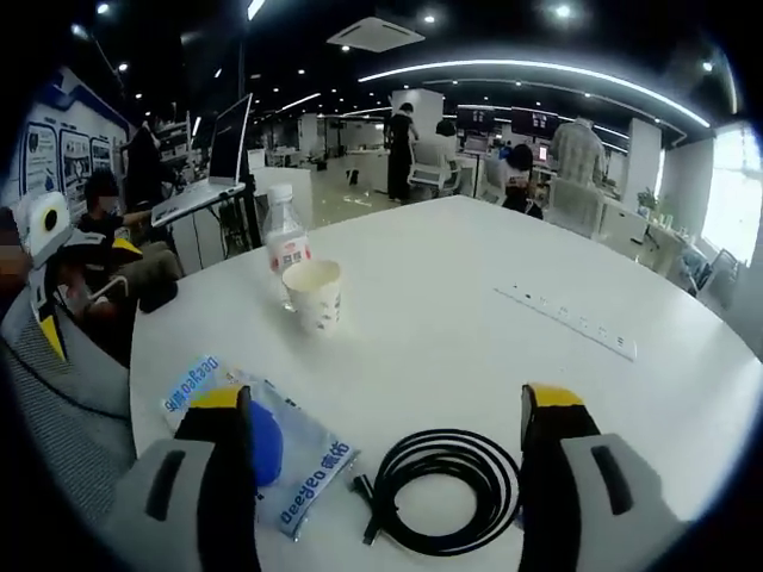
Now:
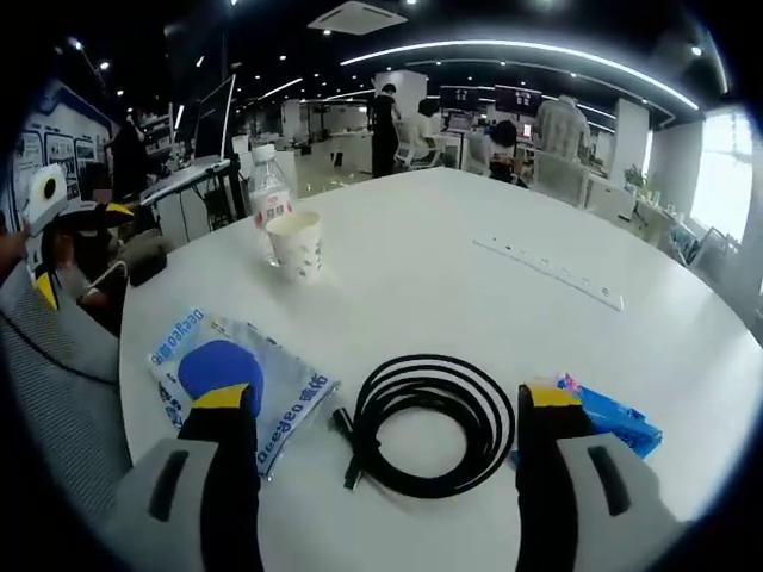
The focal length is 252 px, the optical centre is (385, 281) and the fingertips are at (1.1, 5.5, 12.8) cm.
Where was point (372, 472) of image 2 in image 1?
[389, 531]
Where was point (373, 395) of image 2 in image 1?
[393, 463]
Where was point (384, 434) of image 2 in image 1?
[401, 498]
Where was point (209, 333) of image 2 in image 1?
[224, 384]
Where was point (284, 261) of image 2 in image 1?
[302, 313]
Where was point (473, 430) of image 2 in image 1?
[484, 492]
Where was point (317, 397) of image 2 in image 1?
[339, 465]
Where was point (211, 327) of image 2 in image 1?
[226, 378]
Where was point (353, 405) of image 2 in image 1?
[373, 471]
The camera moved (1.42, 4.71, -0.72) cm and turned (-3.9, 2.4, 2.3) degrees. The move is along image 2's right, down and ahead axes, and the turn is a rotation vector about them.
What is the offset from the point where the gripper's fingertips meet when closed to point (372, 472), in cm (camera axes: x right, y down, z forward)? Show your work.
In image 1: (389, 531)
Lens distortion: too large to triangulate
Depth ≈ 13.3 cm
Right of the camera ≈ -0.9 cm
Down from the camera ≈ 12.8 cm
Offset = (right, down, depth) − fingertips = (-0.9, 12.8, 13.3) − (1.1, 5.5, 12.8) = (-2.0, 7.3, 0.5) cm
If I closed now, would that point be between the fingertips? no
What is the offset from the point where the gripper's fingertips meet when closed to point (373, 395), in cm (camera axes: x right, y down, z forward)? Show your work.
In image 1: (393, 463)
Lens distortion: too large to triangulate
Depth ≈ 18.6 cm
Right of the camera ≈ -0.9 cm
Down from the camera ≈ 9.0 cm
Offset = (right, down, depth) − fingertips = (-0.9, 9.0, 18.6) − (1.1, 5.5, 12.8) = (-2.0, 3.5, 5.8) cm
If I closed now, would that point be between the fingertips? no
